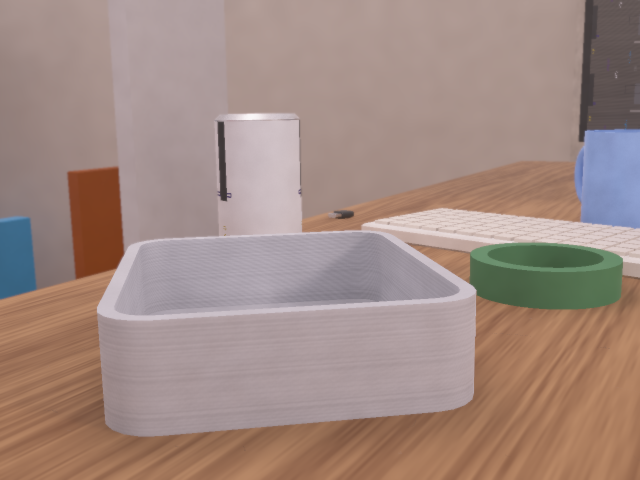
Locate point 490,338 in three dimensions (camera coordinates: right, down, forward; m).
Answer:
(0.093, 0.054, 0.391)

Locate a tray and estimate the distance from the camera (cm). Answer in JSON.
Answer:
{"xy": [285, 344], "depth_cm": 28.2}

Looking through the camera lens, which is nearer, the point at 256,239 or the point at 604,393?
the point at 604,393

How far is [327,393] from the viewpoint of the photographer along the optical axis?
288mm

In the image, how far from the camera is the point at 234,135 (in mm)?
528

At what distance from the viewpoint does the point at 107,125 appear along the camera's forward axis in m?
3.806

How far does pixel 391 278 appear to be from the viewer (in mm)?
427

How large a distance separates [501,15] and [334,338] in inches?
173.97

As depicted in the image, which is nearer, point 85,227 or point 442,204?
point 442,204

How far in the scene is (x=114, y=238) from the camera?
2.497 metres

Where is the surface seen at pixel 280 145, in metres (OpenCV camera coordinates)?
(-0.029, -0.070, 0.532)

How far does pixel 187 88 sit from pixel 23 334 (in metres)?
1.680

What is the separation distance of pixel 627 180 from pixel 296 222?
0.313 metres

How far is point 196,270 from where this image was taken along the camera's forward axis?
0.445 metres

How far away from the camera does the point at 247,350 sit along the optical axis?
280mm

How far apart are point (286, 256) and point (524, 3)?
4357 millimetres

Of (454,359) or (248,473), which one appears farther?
(454,359)

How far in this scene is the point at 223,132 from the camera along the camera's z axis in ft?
1.754

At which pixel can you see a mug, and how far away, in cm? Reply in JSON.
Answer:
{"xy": [609, 178], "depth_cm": 65.4}
